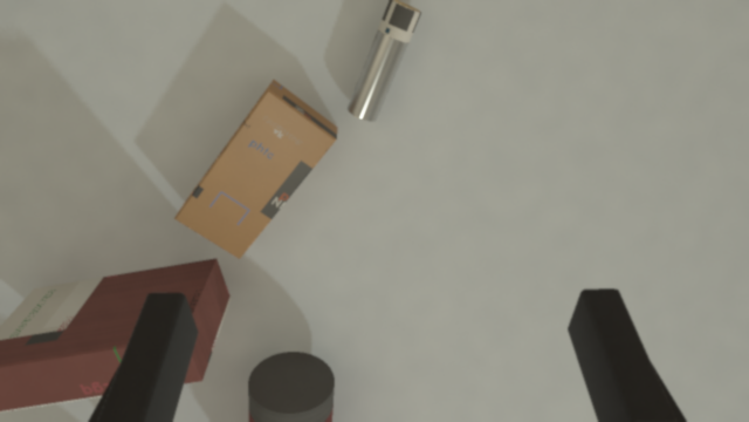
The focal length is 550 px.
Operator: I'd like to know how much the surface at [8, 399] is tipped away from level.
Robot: 0°
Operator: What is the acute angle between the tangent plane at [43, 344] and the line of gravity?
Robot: 0°
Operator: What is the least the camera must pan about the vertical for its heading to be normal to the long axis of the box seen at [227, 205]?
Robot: 51°
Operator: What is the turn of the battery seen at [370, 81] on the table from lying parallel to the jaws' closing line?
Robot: 67°
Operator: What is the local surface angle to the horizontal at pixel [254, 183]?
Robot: 0°
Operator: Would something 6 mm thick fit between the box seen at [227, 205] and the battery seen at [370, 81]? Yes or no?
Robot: yes
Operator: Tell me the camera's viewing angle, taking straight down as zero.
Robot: 27°
